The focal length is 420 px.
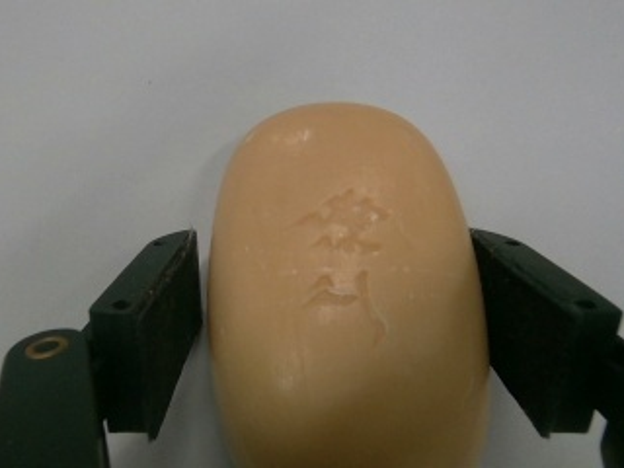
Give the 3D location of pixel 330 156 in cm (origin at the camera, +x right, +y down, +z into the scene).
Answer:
(0.3, -1.5, 8.2)

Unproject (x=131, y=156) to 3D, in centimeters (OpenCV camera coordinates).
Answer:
(-5.3, -2.2, 12.0)

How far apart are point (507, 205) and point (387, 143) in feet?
0.174

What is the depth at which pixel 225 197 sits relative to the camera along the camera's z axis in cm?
8.4

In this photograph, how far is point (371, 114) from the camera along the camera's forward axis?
91 mm

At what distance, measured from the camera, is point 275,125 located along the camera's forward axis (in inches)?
3.45

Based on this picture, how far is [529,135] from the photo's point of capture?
0.128 m

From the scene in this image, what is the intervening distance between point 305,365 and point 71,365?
3.5cm

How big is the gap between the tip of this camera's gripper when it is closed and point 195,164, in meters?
0.045

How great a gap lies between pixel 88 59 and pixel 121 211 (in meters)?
0.058

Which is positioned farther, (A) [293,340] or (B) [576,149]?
(B) [576,149]

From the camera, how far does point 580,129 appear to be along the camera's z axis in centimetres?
13.0

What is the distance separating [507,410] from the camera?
0.091 metres

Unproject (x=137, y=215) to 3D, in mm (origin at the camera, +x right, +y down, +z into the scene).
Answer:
(-48, -5, 113)

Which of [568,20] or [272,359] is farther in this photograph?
[568,20]

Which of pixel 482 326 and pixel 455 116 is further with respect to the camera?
pixel 455 116

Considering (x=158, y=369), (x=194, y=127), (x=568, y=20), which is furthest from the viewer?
(x=568, y=20)

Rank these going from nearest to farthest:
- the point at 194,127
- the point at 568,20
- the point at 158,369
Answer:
the point at 158,369
the point at 194,127
the point at 568,20

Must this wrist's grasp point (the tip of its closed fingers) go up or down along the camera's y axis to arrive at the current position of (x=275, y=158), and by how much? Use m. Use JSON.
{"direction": "up", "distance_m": 0.022}

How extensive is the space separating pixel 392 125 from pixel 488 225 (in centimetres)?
4.6

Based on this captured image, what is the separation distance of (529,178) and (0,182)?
0.494ft

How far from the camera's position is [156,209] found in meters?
0.114

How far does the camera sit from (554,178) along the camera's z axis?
0.124 m

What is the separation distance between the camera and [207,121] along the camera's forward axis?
125mm

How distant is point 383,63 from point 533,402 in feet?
0.343

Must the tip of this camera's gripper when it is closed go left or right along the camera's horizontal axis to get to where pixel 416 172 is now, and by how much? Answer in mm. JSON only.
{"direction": "right", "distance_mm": 18}

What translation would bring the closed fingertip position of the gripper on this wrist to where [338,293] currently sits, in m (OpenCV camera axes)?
(0.002, 0.003, -0.041)
